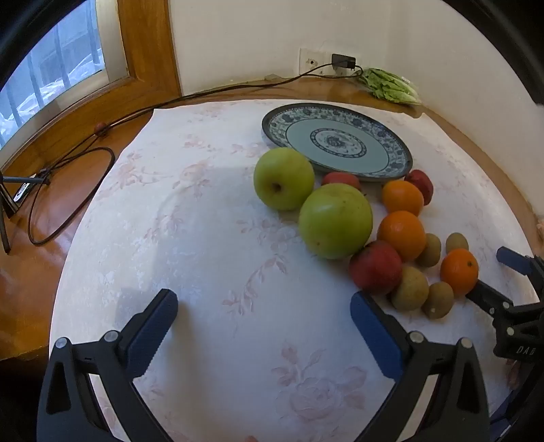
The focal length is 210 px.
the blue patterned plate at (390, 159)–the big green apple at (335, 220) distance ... 16.1 cm
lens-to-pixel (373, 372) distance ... 8.4 cm
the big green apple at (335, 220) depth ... 10.1 cm
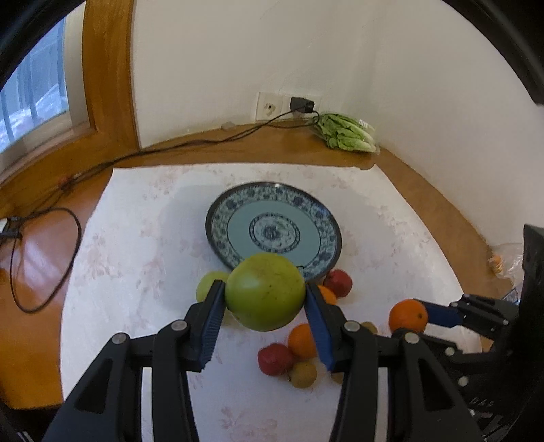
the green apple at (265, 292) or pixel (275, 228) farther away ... Pixel (275, 228)
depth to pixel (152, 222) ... 25.5 cm
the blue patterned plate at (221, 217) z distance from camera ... 26.7 cm
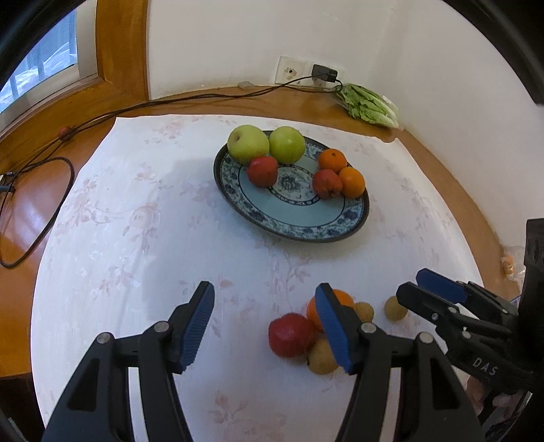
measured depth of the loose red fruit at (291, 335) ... 11.6 cm
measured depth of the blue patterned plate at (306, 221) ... 19.8 cm
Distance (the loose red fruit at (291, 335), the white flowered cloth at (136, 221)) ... 16.2 cm
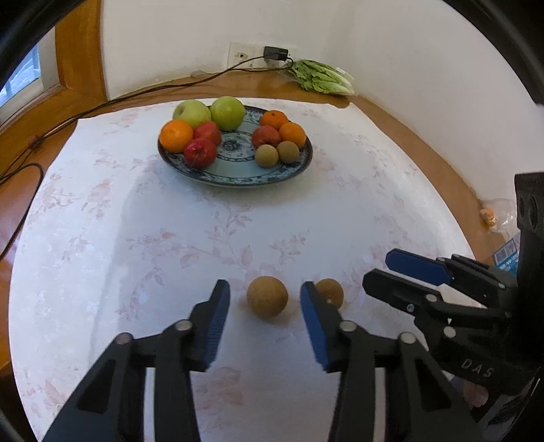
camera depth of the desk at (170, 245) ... 14.8 cm
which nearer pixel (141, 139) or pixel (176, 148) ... Pixel (176, 148)
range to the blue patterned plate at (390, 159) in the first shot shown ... 19.4 cm
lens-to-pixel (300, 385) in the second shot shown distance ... 14.5 cm
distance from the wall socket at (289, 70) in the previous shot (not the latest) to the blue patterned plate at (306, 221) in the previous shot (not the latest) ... 50.0 cm
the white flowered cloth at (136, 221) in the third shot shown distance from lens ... 16.7 cm
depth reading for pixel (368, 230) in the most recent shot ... 19.5 cm
